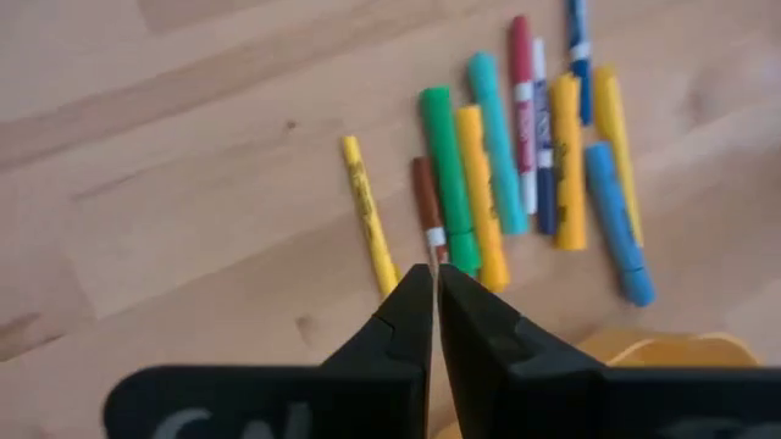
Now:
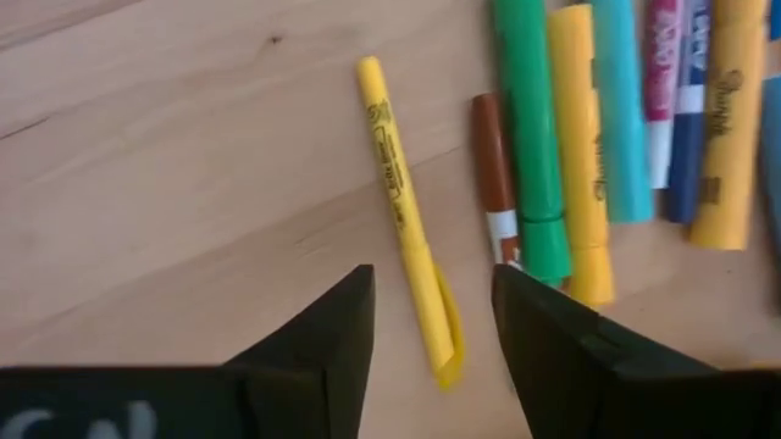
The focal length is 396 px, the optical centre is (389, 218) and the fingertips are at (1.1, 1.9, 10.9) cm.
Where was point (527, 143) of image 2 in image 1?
[448, 186]
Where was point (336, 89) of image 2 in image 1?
[328, 155]
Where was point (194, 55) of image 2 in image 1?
[240, 135]
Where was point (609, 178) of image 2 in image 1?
[499, 206]
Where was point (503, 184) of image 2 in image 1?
[434, 211]
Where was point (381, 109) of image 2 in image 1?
[357, 166]
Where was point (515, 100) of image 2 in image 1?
[438, 160]
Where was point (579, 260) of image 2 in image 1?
[485, 257]
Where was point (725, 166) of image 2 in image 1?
[568, 198]
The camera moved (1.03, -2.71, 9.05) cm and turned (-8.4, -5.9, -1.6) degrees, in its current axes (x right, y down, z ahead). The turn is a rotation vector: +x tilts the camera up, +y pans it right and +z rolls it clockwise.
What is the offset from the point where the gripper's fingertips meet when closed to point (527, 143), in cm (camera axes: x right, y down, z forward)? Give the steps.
Match in image 1: (448, 186)
Lens distortion: small
Without the rotation = (448, 186) rotated by (8.4, 5.9, 1.6) degrees = (494, 127)
Parallax in x = 494 - 527 = -33 px
Pixels from centre = 494 - 389 = 105 px
Depth = (focal length · move right - pixels from centre · move ahead) / parallax = (396 · 1.03 - 105 · 9.05) / (-33) = (407.88 - 950.25) / (-33) = -542.37 / (-33) = 16.4 cm
Right of the camera = (x - centre x) · depth / focal length = (527 - 389) · 16.4 / 396 = 5.7 cm
Down from the camera = (y - centre y) · depth / focal length = (143 - 218) · 16.4 / 396 = -3.1 cm
From the fingertips = (right, down, depth) - fingertips = (5.7, -3.1, 16.4) - (1.1, 1.9, 10.9) = (4.6, -5.0, 5.5) cm
Would the fingertips close on that exact spot? no
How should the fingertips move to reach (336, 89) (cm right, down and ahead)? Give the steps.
Match in image 1: (328, 155)
Lens distortion: small
Without the rotation = (328, 155) rotated by (8.4, 5.9, 1.6) degrees = (371, 93)
Parallax in x = 371 - 336 = 35 px
Pixels from centre = 371 - 389 = -18 px
Depth = (focal length · move right - pixels from centre · move ahead) / parallax = (396 · 1.03 - (-18) · 9.05) / 35 = (407.88 - (-162.9)) / 35 = 570.78 / 35 = 16.3 cm
Right of the camera = (x - centre x) · depth / focal length = (336 - 389) · 16.3 / 396 = -2.2 cm
Down from the camera = (y - centre y) · depth / focal length = (89 - 218) · 16.3 / 396 = -5.3 cm
From the fingertips = (right, down, depth) - fingertips = (-2.2, -5.3, 16.3) - (1.1, 1.9, 10.9) = (-3.3, -7.2, 5.4) cm
Would the fingertips close on that exact spot? no
